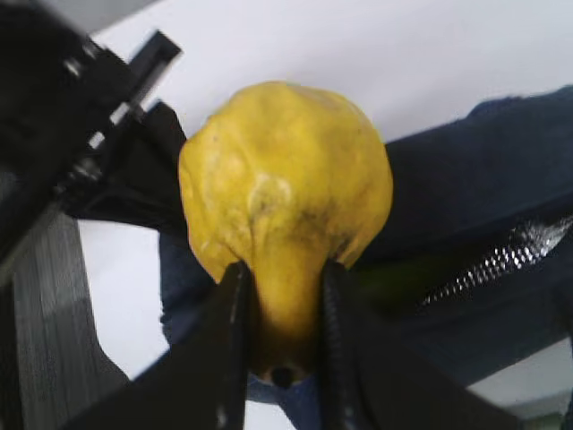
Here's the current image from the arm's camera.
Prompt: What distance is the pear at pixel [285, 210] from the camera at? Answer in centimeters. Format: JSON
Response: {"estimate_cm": 10.5}

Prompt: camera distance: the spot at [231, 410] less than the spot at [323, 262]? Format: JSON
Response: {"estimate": true}

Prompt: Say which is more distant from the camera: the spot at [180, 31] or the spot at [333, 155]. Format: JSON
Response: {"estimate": "spot at [180, 31]"}

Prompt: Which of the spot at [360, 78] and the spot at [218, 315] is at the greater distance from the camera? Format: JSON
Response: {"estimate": "spot at [360, 78]"}

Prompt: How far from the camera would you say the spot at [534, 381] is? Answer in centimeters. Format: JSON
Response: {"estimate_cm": 30.7}

